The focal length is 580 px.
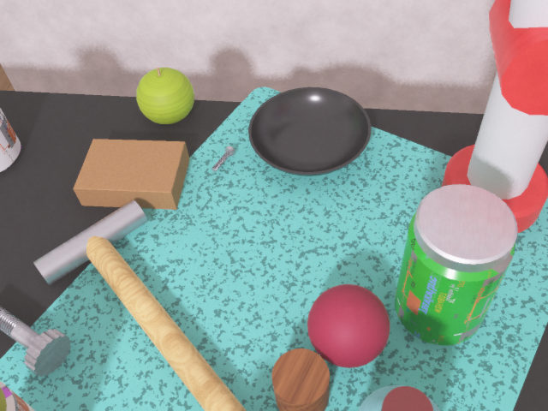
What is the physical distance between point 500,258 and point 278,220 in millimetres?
243

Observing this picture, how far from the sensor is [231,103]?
0.698m

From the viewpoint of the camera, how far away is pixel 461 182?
0.556m

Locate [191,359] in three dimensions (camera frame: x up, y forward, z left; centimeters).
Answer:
(-12.5, 47.5, 6.7)

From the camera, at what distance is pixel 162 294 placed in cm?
54.3

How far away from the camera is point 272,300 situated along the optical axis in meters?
0.531

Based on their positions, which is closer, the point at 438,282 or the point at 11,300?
the point at 438,282

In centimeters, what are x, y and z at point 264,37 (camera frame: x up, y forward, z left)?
(26.8, 92.8, 1.6)

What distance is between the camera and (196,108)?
0.697 metres

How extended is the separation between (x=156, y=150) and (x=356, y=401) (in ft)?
1.063

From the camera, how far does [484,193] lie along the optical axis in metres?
0.426

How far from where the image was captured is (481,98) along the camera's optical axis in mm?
963

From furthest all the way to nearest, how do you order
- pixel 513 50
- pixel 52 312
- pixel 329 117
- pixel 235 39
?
pixel 235 39 → pixel 329 117 → pixel 52 312 → pixel 513 50

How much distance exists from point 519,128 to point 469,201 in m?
0.095

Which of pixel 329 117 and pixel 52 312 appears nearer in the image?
pixel 52 312

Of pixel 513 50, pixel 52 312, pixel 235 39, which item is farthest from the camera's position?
pixel 235 39

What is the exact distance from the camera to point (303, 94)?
2.179ft

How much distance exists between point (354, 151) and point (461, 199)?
206mm

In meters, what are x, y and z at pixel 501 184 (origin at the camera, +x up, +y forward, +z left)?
(0.019, 0.525, -0.205)

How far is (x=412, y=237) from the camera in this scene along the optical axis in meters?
0.428

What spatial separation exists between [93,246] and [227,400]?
201 mm

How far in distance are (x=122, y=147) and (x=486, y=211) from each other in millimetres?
381

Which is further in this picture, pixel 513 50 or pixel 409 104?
pixel 409 104
